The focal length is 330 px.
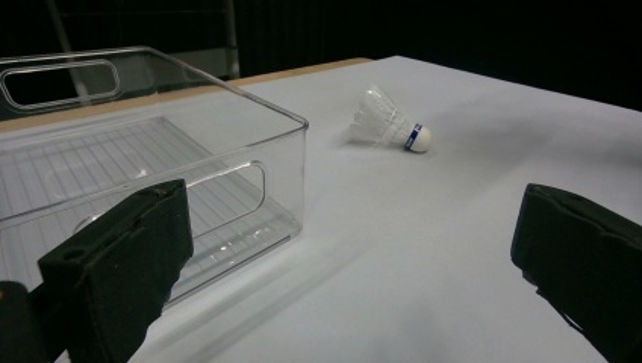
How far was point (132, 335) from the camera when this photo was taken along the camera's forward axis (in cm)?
6.4

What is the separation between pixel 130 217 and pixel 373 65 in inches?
25.00

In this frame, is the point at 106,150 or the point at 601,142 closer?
the point at 106,150

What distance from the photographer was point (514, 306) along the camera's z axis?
18.3 cm

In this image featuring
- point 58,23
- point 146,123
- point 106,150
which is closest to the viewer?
point 106,150

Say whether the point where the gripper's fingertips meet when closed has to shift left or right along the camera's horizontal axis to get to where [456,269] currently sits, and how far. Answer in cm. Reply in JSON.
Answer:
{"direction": "right", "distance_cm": 7.5}

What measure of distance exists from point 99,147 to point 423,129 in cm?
31.4

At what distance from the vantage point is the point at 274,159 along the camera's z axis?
17.4cm

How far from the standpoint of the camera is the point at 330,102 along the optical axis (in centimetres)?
45.4

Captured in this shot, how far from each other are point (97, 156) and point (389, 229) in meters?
0.268

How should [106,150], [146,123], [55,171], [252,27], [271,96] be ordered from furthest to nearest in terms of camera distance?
[252,27]
[271,96]
[146,123]
[106,150]
[55,171]

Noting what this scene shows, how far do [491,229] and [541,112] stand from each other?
0.312 metres

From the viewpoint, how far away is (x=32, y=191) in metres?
0.250

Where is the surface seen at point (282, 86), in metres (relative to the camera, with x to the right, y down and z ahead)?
(-0.059, -0.144, 0.498)

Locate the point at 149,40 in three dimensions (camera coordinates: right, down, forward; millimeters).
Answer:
(-782, -646, 1483)

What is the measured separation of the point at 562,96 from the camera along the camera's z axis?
0.526 m

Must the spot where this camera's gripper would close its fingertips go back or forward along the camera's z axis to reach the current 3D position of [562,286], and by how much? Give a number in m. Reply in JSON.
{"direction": "back", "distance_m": 0.040}

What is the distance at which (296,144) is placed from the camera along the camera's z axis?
0.589 ft

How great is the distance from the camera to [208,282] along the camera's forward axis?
0.182 metres

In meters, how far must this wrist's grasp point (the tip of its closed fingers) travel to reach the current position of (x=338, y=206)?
0.140

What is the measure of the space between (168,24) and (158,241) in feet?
5.595

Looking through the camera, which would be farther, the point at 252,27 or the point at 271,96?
the point at 252,27

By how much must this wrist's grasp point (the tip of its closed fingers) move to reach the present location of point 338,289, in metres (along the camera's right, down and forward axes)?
(0.000, 0.054, 0.073)

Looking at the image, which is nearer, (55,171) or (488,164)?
(55,171)

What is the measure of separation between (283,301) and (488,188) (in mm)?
207

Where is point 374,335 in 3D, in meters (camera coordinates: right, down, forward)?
(0.027, 0.077, 0.164)

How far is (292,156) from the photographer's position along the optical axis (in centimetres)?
18.2
